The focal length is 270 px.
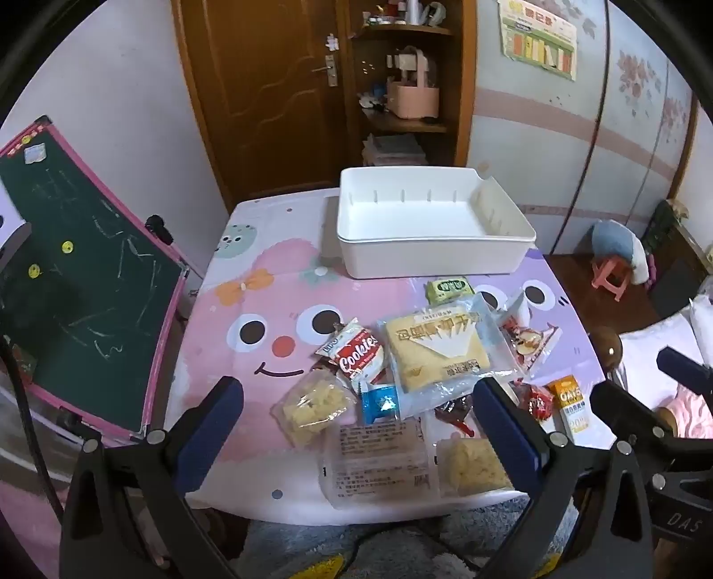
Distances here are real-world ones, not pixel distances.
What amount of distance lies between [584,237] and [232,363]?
1.947 m

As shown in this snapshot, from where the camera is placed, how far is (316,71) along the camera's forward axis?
41.32 inches

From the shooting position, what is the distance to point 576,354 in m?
0.313

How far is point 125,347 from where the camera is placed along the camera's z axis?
0.437m

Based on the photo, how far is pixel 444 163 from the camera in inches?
39.52

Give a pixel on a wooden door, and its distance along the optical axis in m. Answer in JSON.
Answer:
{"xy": [268, 89], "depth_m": 1.099}

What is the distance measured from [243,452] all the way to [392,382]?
0.205 m

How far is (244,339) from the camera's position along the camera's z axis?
381 millimetres

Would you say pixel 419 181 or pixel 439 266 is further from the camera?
pixel 419 181

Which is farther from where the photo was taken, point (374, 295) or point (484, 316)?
point (374, 295)

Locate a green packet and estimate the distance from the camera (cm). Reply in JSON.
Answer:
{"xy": [448, 290], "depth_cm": 38.7}

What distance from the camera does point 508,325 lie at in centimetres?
30.5

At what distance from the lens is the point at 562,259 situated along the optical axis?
4.520 feet

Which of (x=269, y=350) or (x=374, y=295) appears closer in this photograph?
(x=269, y=350)

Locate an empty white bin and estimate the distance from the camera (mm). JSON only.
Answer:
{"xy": [428, 225], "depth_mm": 516}

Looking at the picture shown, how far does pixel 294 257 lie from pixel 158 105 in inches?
46.48

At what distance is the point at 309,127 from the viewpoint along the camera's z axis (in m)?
1.317

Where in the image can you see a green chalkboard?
(80, 285)

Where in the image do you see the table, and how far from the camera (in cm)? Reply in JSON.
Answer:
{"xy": [250, 276], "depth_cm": 46.1}

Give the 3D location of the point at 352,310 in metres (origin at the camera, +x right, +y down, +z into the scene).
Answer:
(-0.004, 0.013, 0.399)

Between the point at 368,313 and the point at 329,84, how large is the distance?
139.3 centimetres

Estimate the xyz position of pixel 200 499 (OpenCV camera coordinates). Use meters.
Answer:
(-0.189, 0.242, 0.231)

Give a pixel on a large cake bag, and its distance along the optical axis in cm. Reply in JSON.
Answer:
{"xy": [435, 352], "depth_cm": 29.2}
